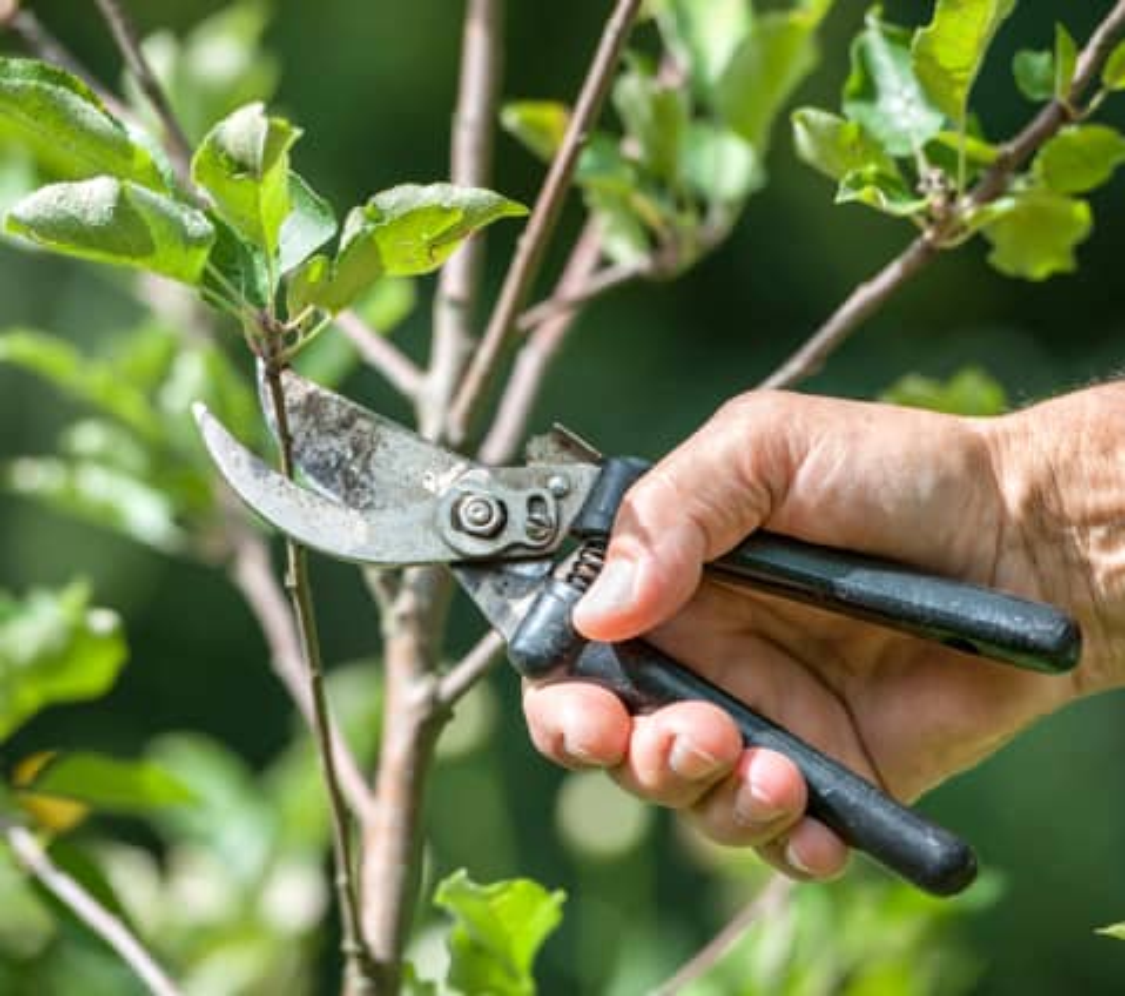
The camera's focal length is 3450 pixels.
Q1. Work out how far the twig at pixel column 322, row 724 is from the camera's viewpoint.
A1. 76.8 centimeters

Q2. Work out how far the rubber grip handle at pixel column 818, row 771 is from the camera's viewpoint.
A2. 76.6 centimeters

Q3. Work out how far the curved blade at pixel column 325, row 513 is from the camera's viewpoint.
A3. 76.2 centimeters

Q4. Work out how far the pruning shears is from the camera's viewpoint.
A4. 79.5 centimeters

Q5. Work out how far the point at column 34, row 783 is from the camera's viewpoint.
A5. 89.0 centimeters

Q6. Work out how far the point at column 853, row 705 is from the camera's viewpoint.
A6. 87.3 centimeters

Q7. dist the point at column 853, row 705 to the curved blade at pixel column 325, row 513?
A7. 17.5 centimeters

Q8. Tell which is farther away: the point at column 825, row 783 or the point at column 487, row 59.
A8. The point at column 487, row 59

